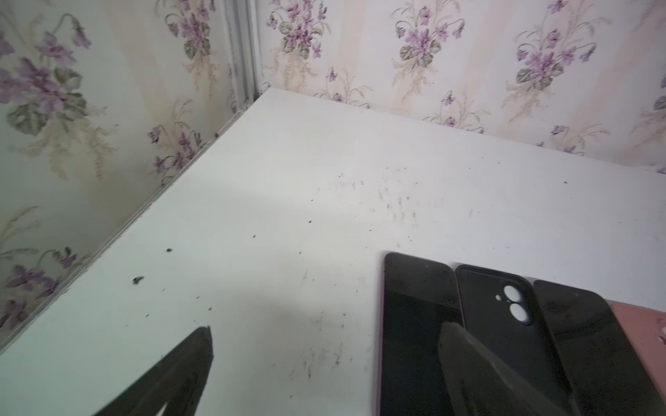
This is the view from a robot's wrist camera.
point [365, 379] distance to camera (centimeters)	18
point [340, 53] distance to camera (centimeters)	46
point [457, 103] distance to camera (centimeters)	46
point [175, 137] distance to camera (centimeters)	36
